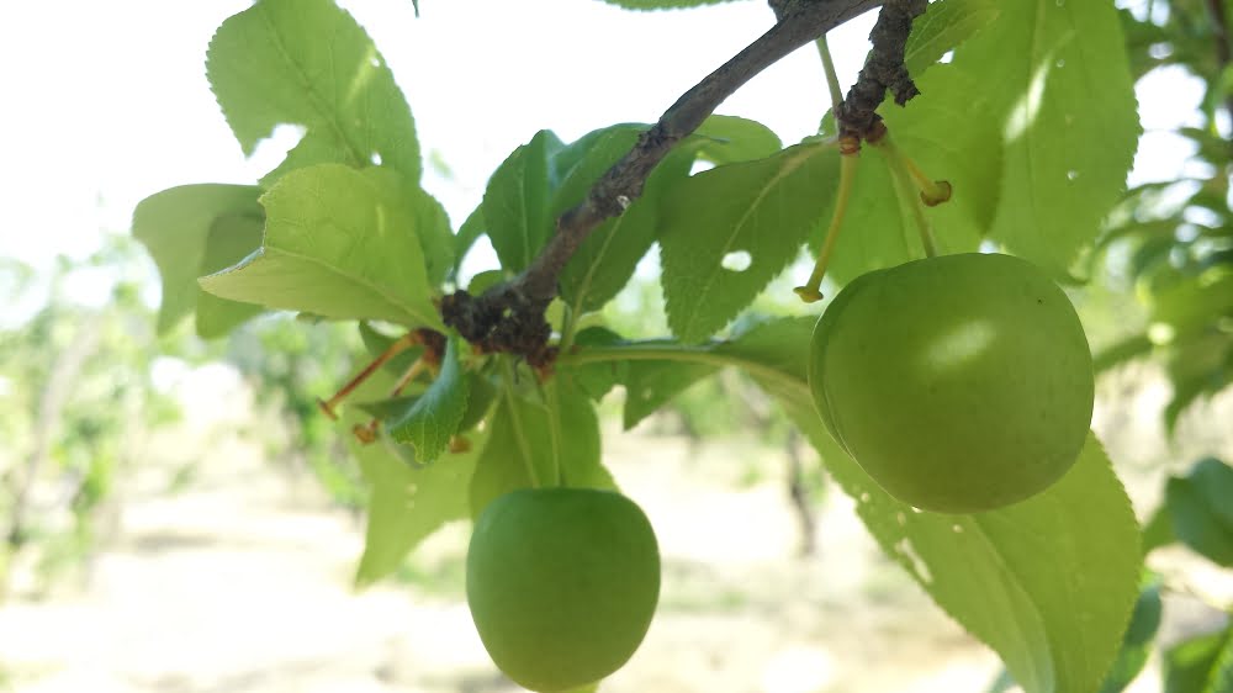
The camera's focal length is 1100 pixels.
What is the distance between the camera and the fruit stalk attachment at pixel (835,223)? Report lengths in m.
It's 0.134 m away.
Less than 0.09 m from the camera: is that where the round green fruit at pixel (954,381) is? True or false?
false
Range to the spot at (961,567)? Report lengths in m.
The depth is 0.149 m.
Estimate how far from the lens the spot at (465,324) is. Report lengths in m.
I'd say 0.154 m.
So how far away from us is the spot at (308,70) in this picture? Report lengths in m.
Roughly 0.154 m from the viewpoint.
